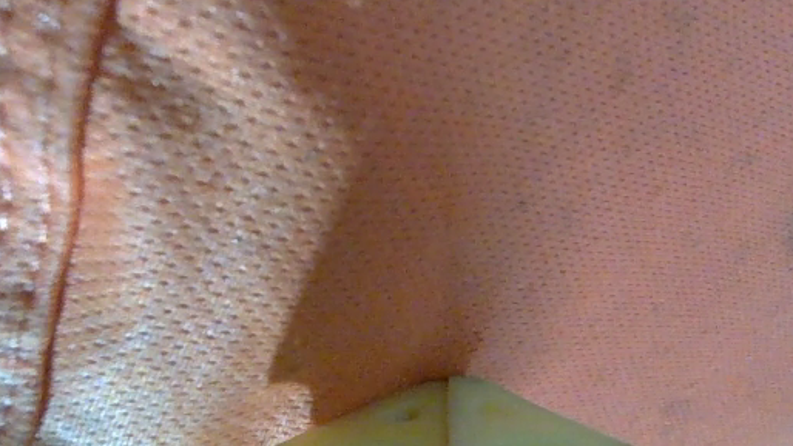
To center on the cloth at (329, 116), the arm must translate left.
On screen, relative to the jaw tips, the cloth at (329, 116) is higher.
